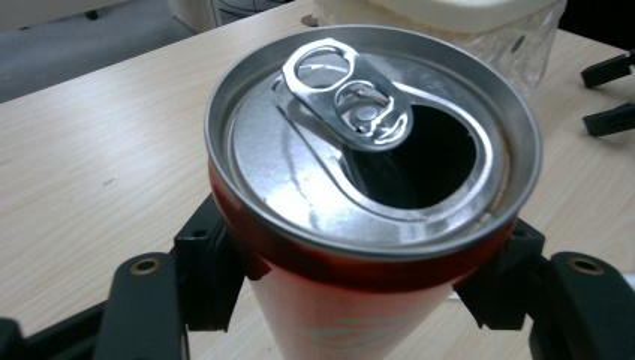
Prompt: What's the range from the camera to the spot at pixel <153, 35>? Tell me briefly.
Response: Depth: 74.6 inches.

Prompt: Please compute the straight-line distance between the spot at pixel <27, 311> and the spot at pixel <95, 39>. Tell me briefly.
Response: About 85.2 inches.

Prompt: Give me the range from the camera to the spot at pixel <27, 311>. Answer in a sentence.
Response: It's about 8.5 inches away.

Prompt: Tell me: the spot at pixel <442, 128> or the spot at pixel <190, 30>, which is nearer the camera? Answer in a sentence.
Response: That would be the spot at pixel <442, 128>.

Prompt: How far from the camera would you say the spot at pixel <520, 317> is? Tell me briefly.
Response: Close to 3.0 inches.

